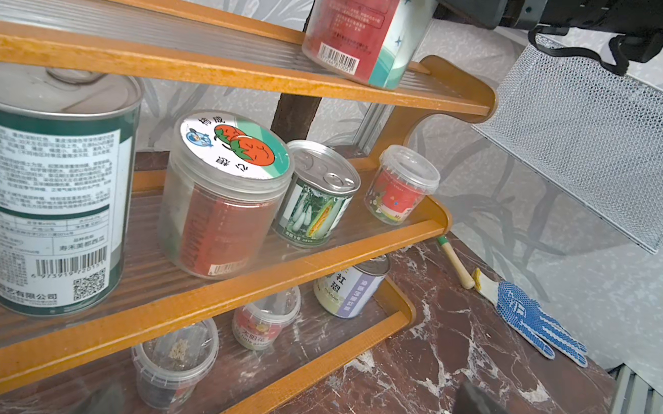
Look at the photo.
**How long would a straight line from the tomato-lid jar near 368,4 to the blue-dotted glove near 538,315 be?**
Approximately 0.69 m.

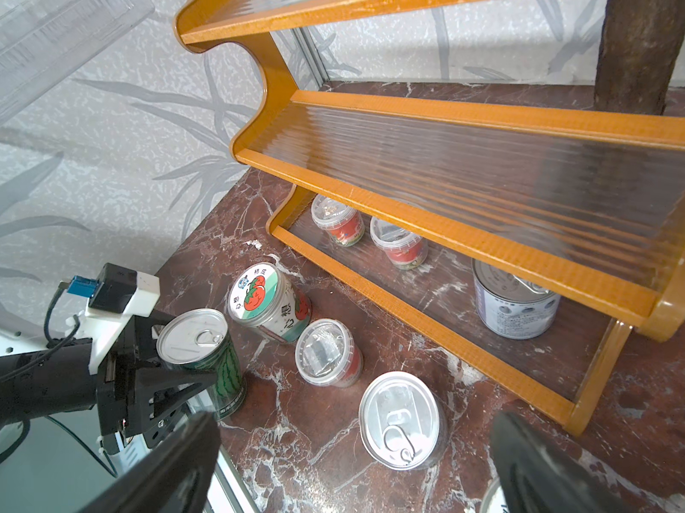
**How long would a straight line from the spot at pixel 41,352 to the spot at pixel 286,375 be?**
Approximately 0.25 m.

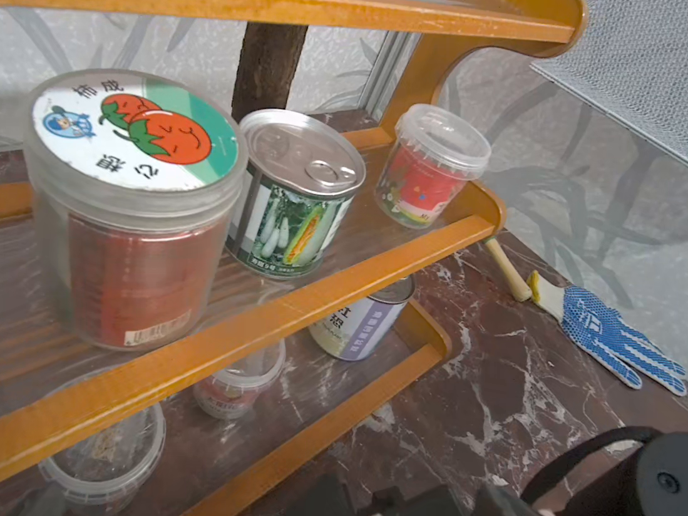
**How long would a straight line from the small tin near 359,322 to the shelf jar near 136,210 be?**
Approximately 0.27 m.

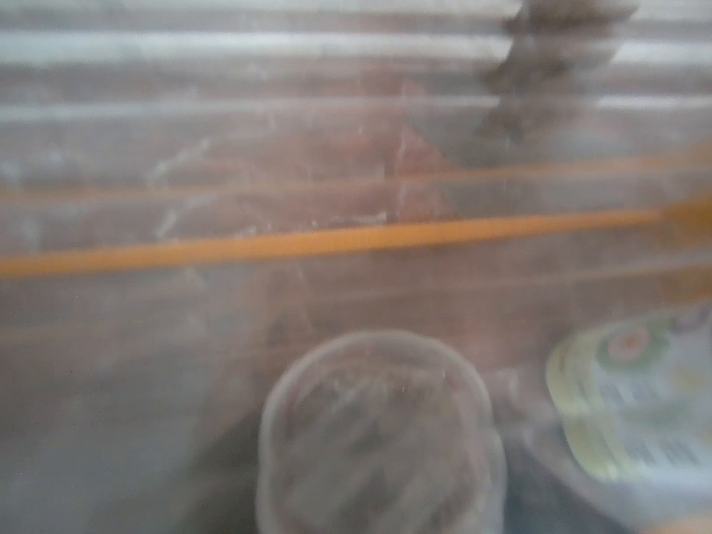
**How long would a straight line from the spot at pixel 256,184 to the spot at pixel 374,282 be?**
Approximately 0.10 m.

